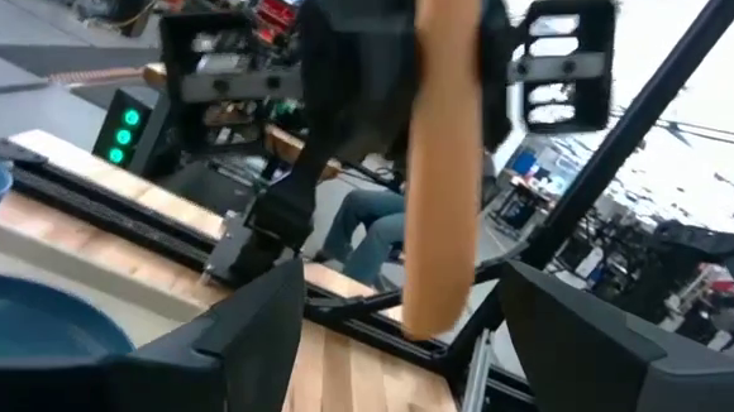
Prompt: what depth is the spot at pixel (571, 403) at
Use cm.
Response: I'd estimate 7.6 centimetres.

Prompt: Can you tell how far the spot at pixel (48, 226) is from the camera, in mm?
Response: I'd estimate 498 millimetres.

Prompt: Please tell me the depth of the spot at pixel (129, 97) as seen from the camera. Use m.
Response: I'd estimate 2.191 metres.

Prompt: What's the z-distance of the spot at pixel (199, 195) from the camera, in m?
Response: It's about 2.192 metres away.

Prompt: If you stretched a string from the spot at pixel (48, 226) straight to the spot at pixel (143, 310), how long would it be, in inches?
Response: About 6.5 inches.

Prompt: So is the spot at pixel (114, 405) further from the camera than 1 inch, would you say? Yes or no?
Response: yes

